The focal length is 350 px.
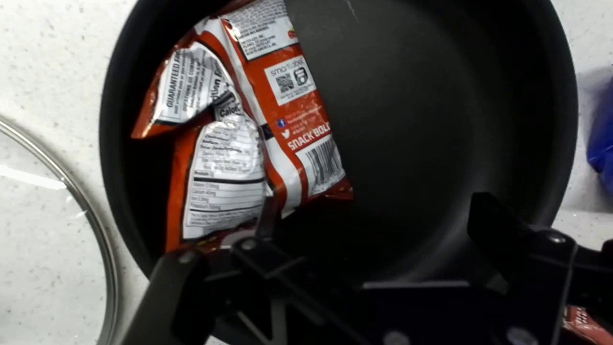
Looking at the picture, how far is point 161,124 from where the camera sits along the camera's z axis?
0.184 m

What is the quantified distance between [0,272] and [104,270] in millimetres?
71

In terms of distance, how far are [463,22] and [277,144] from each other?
156 mm

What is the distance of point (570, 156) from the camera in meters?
0.219

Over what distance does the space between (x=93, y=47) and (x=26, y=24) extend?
0.132 feet

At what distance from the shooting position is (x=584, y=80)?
27.6 centimetres

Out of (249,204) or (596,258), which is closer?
(596,258)

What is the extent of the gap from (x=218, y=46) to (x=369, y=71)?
11.0 cm

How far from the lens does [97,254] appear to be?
10.05 inches

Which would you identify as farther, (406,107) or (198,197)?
(406,107)

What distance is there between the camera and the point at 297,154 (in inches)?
8.48

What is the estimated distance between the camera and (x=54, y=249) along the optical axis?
251 mm

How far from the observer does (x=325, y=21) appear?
0.241 metres

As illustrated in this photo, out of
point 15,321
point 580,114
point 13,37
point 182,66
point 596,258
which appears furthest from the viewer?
point 580,114

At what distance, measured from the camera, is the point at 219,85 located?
0.635ft

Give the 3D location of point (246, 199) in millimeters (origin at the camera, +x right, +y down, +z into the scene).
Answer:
(-35, 17, 192)

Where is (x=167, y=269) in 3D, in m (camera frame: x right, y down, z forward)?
(-0.040, 0.029, 0.099)
